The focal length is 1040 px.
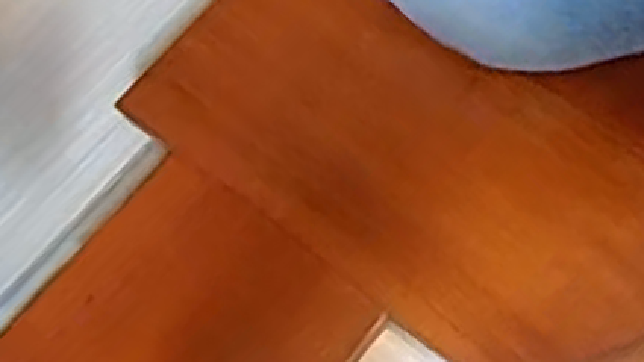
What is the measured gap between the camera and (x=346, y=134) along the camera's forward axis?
468 millimetres

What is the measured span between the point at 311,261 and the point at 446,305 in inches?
2.42

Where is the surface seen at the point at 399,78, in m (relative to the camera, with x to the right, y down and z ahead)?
(0.035, -0.047, 0.476)

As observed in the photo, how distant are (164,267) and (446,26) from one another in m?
0.16

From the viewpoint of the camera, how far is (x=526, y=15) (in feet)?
1.38

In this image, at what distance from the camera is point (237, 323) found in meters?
0.44

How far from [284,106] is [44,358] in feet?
0.48

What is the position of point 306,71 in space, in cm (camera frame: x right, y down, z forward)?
(-0.7, -5.0, 48.2)

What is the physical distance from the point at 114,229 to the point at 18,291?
0.200 feet

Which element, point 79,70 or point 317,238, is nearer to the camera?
point 317,238

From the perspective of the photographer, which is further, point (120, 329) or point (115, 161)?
point (115, 161)

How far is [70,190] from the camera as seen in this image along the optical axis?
0.50 m

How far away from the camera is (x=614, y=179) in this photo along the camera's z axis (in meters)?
0.44

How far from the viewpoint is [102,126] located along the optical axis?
510 mm

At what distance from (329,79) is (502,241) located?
0.365 feet

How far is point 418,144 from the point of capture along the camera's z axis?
0.46 m

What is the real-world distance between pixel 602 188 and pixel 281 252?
14.0 centimetres

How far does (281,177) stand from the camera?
464mm

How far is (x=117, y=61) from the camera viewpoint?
526 mm

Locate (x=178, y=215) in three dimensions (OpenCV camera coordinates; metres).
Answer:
(-0.062, 0.015, 0.465)

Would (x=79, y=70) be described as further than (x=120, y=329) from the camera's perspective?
Yes
